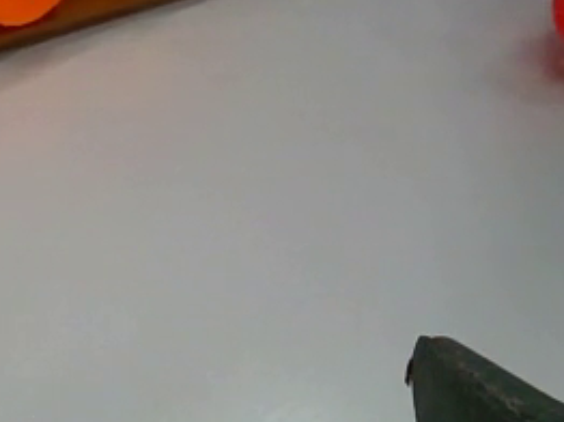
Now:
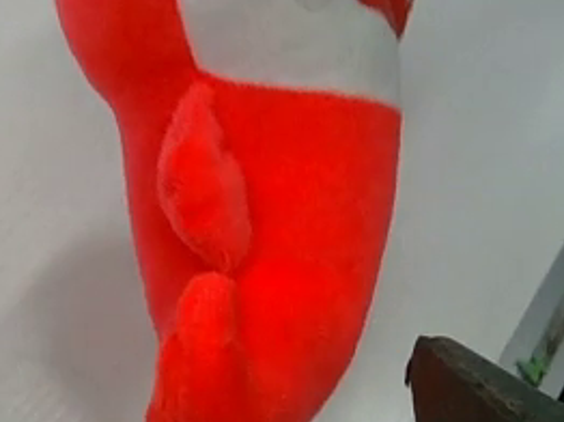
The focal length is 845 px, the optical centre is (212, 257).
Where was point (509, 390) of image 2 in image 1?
on the gripper
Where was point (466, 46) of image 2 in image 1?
out of view
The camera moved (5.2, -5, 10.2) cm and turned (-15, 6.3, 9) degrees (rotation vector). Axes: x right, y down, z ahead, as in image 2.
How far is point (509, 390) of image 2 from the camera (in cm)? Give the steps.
Match in image 1: it moves with the camera, so can't triangulate
Estimated depth ≈ 11.1 cm
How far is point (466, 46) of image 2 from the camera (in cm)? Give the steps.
Match in image 1: out of view, so can't triangulate
Estimated depth ≈ 44.3 cm
